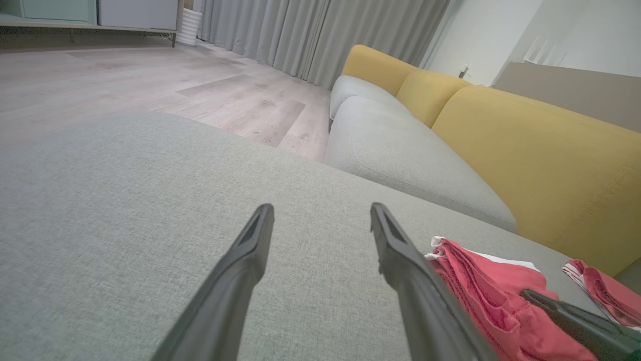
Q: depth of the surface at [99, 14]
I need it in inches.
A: 60.7 in
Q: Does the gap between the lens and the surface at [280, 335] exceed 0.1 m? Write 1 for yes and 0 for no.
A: 1
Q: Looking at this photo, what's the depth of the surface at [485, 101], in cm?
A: 117.1 cm
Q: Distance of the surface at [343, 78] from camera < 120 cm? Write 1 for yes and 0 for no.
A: 0
